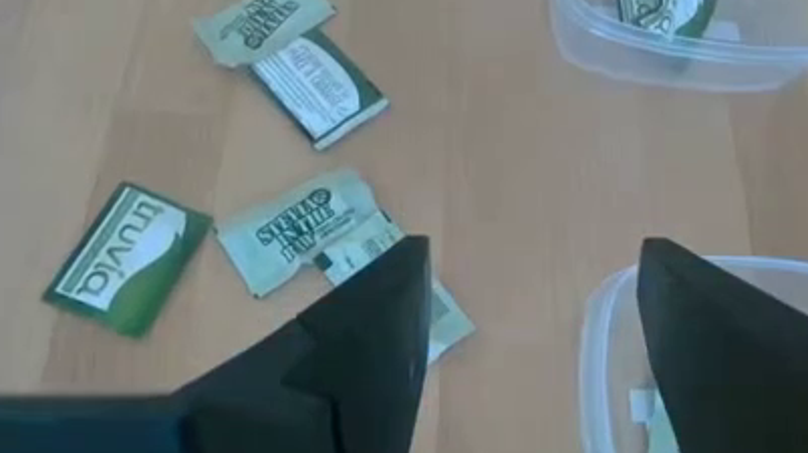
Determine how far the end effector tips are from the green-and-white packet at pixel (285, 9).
0.241 meters
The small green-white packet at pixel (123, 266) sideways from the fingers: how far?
0.143 meters to the left
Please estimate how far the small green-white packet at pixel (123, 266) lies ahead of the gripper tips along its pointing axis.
0.123 meters
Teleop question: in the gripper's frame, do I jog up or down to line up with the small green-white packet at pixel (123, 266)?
down
